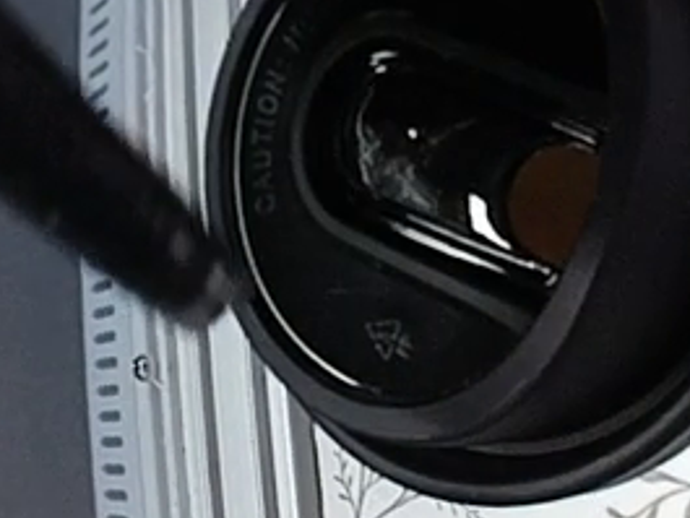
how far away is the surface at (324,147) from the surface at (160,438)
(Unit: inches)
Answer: 9.9
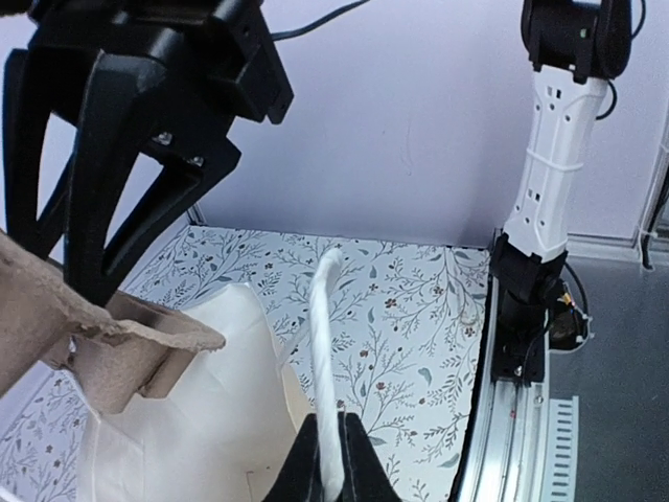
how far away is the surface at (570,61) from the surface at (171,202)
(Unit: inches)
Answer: 12.5
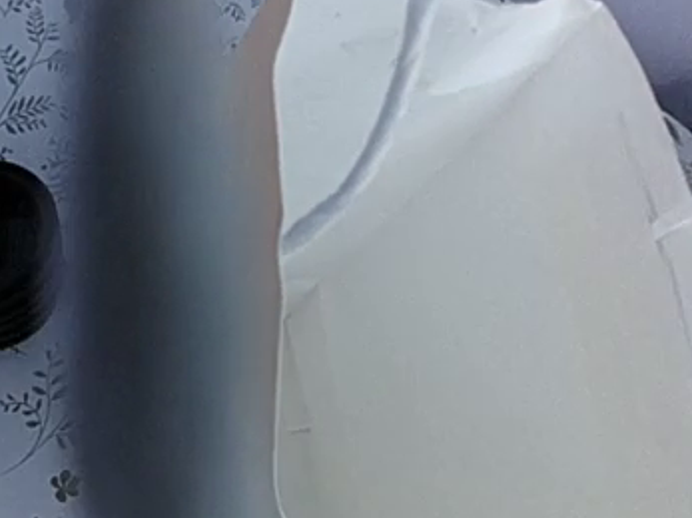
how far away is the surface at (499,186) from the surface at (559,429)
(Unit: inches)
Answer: 3.0
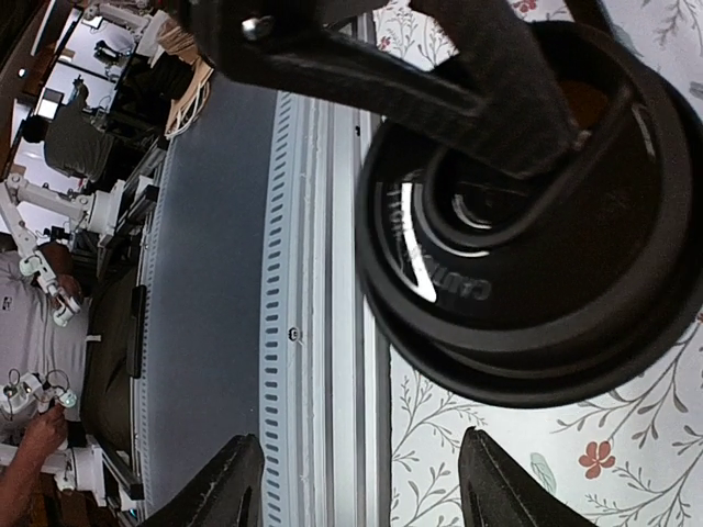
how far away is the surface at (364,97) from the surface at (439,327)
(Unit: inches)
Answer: 1.9
